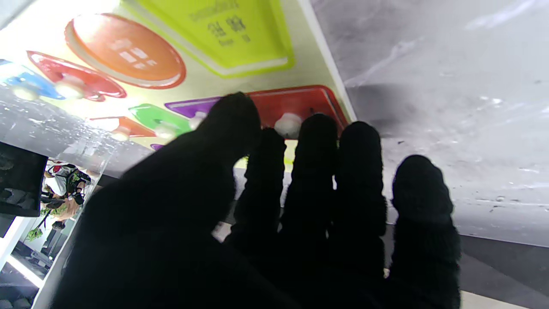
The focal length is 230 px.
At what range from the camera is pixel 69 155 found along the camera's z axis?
47.3cm

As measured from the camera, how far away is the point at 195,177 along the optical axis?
63mm

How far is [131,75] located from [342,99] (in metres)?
0.11

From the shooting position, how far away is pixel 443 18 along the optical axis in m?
0.06

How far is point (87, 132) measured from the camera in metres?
0.26

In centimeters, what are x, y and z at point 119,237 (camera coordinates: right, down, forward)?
(-3.4, 1.9, 5.0)

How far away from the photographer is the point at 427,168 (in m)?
0.10

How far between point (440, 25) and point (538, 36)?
0.03 meters

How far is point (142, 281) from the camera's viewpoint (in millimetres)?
47

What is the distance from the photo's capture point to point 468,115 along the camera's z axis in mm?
98

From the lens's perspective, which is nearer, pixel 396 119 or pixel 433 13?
pixel 433 13

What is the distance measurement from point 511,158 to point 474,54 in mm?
88

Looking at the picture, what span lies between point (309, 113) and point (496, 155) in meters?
0.10

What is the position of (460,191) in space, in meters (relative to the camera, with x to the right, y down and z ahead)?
(0.146, 0.032, 0.185)

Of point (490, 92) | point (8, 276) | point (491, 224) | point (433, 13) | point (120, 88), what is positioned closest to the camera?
point (433, 13)

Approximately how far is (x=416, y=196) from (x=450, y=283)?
0.119 feet

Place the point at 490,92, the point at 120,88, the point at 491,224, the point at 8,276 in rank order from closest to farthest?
the point at 490,92, the point at 120,88, the point at 491,224, the point at 8,276

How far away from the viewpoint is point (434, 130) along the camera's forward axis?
114 mm

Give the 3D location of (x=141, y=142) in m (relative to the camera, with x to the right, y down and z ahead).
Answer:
(-0.137, -0.009, 0.238)

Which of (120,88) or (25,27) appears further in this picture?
(120,88)

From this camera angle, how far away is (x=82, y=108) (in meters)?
0.18

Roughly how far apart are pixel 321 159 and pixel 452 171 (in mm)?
108

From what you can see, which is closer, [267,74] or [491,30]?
[491,30]
